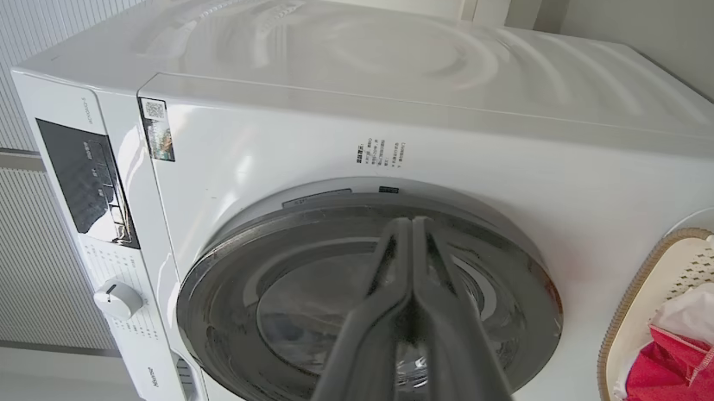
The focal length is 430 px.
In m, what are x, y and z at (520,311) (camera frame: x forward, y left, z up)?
(0.485, -0.188, -0.128)

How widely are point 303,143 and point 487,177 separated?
0.177 m

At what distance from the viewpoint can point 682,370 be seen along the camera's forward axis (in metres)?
0.427

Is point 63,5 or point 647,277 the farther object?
point 63,5

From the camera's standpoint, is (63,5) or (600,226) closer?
(600,226)

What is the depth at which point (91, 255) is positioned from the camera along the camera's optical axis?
0.516 m

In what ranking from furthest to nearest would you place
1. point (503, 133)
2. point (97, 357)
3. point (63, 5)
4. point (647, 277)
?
1. point (97, 357)
2. point (63, 5)
3. point (647, 277)
4. point (503, 133)

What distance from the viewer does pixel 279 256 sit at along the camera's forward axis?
444mm

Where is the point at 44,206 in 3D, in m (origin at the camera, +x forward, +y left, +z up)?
(1.468, 1.021, -0.017)

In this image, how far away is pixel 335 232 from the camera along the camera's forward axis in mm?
411

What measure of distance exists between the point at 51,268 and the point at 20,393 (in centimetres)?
56.5

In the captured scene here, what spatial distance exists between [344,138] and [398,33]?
0.263m

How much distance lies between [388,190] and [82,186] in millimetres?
313

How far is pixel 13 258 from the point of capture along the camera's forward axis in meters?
1.620

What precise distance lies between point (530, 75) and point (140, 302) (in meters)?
0.554

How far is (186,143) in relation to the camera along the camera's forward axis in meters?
0.403

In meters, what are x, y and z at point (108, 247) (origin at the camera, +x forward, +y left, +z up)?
(0.504, 0.277, -0.051)

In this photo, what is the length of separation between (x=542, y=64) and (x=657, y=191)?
0.224 metres

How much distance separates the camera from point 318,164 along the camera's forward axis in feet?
1.326

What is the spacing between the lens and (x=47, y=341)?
6.262ft

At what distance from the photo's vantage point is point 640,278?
465mm

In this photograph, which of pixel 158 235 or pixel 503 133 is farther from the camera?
pixel 158 235

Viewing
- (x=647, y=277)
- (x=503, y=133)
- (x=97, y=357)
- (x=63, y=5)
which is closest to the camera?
(x=503, y=133)
